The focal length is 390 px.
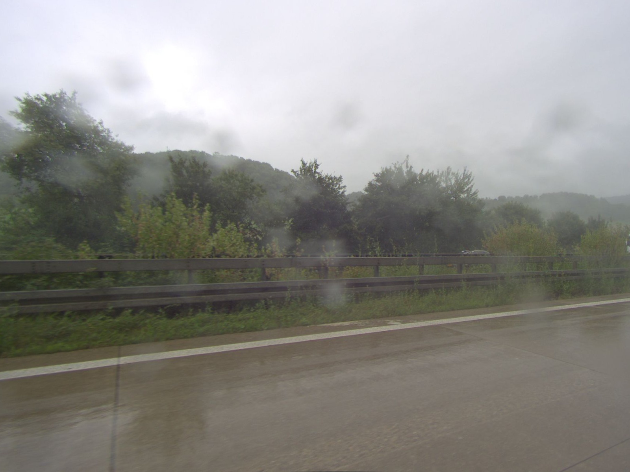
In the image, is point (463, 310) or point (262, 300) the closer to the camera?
point (262, 300)

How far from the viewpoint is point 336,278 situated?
9443 mm

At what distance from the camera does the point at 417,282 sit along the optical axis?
8682 millimetres

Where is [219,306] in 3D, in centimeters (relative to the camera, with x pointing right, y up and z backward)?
(-173, -126, -723)

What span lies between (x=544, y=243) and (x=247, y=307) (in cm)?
1161

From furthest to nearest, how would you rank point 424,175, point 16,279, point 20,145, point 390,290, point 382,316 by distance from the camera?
point 424,175 → point 20,145 → point 390,290 → point 382,316 → point 16,279

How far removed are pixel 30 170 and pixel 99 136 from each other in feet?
16.1

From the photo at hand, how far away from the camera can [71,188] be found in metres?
26.3

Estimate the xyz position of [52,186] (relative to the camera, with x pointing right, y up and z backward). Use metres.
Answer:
(-17.92, 3.24, -27.73)

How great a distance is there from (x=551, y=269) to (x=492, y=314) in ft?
15.5

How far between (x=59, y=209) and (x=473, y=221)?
38013 mm

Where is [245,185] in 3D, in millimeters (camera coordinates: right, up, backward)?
(-5355, 3784, -30705)

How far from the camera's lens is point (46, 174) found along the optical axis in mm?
28916

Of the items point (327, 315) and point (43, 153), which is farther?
point (43, 153)

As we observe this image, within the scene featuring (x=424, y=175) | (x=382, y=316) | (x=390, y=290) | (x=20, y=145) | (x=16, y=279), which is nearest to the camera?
(x=16, y=279)

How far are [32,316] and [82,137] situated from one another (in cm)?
2720

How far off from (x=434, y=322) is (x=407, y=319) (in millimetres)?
863

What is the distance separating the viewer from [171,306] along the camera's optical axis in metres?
6.30

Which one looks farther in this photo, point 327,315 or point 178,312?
point 327,315

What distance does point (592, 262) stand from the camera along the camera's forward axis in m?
12.4

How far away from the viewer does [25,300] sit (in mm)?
5565

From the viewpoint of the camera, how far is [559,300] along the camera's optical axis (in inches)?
396

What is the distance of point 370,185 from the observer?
3873 cm
